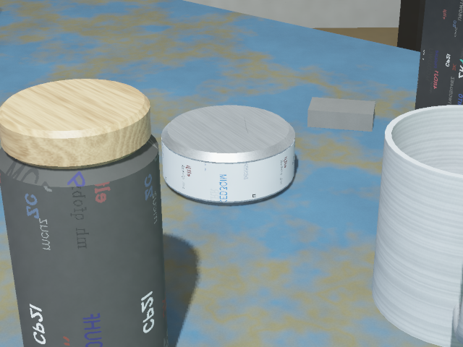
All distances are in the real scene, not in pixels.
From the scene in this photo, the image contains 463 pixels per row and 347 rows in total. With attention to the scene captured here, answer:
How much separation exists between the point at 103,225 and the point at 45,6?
66.8 cm

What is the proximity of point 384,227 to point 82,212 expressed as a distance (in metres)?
0.154

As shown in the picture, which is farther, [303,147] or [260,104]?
[260,104]

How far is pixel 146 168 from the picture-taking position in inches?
12.35

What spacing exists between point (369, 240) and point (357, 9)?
3.162 meters

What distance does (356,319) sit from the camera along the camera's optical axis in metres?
0.403

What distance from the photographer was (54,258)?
0.312 m

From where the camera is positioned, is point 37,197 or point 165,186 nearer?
point 37,197

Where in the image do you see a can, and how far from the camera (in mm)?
(228, 155), 491 mm

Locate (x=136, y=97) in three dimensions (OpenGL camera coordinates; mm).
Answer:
(-37, 29, -322)

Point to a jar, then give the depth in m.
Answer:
(84, 215), 0.304 m

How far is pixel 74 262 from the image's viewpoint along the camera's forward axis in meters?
0.312

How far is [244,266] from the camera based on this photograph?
0.446 m

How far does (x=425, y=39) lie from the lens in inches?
18.76

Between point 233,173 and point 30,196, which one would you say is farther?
point 233,173

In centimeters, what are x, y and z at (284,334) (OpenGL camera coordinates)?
(2.5, -7.6, -39.3)

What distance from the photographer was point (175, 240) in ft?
1.544

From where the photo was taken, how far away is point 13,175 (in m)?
0.305

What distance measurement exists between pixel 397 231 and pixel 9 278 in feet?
0.666
